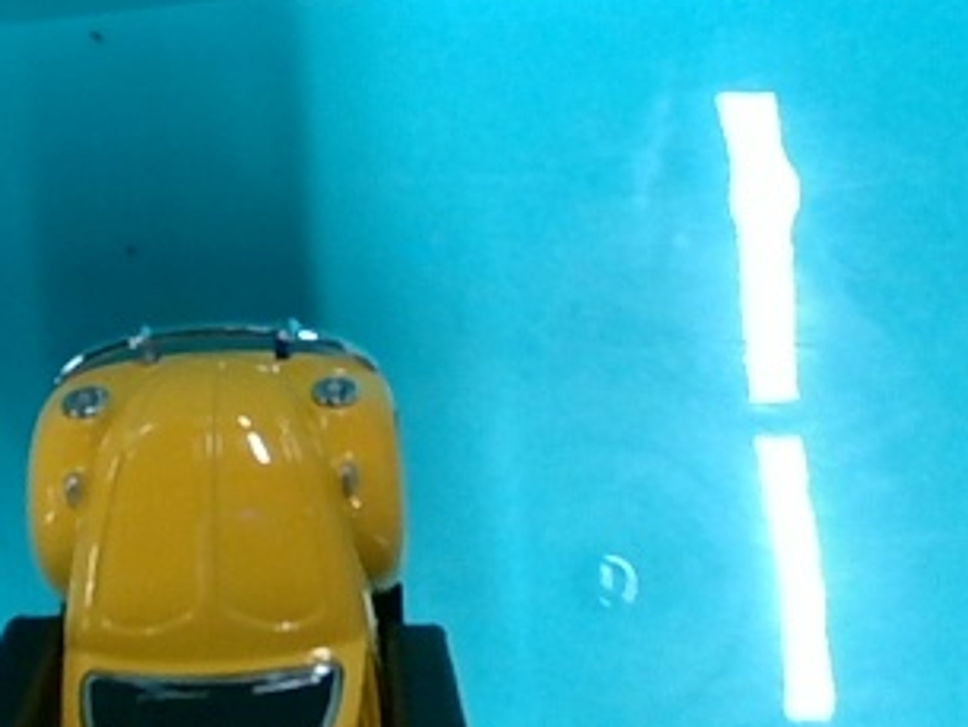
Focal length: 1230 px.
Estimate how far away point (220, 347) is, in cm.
18.0
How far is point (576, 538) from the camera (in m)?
0.215
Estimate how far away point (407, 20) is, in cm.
21.4
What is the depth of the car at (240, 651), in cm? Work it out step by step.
Real size: about 3.6 cm
Edge pixels: (64, 655), (378, 649)
Size in the image = sqrt((378 - 64)^2 + (655 - 649)^2) = 314 px
Depth = focal length * real size / size in the image = 1230 * 3.6 / 314 = 14.1 cm
